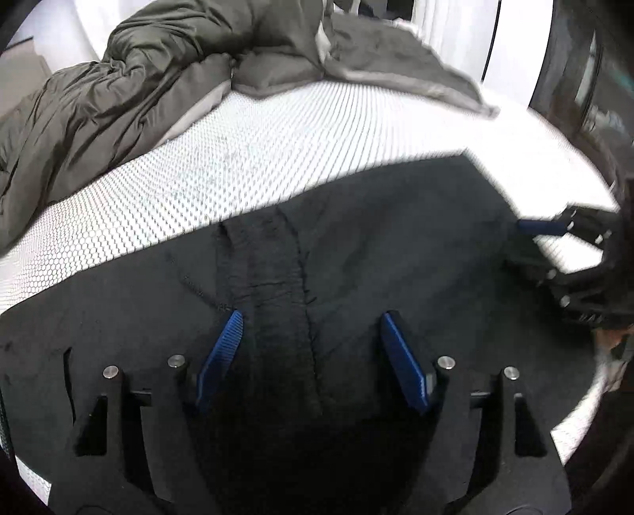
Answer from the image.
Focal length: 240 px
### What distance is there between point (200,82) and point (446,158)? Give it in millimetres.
Roughly 501 mm

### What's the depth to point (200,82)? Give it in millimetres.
Roughly 397 mm

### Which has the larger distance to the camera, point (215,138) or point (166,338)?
Point (215,138)

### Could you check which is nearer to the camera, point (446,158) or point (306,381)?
Point (306,381)

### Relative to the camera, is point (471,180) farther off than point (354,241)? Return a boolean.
True

